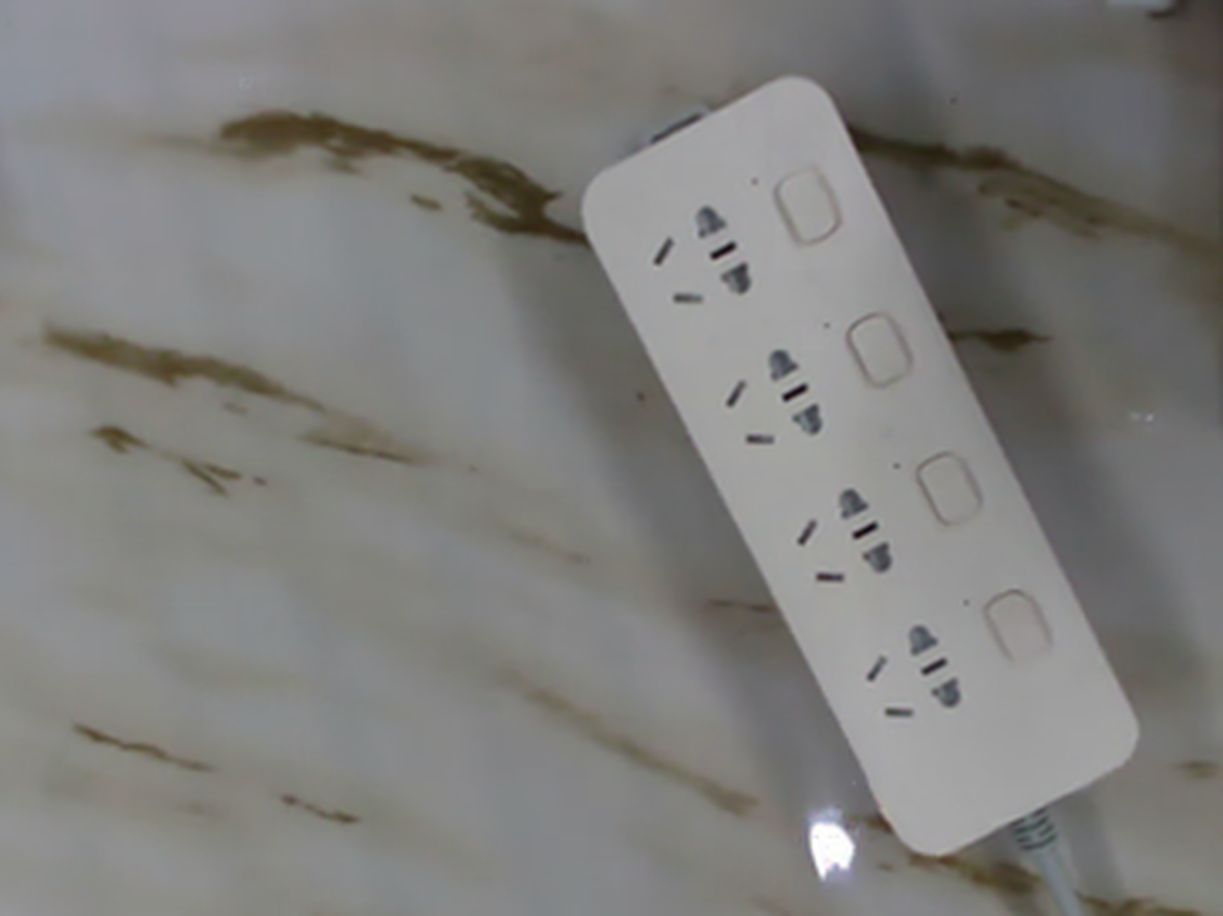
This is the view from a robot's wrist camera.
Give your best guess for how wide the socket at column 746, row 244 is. Approximately 0.072 meters
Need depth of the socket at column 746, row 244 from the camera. Approximately 0.404 meters
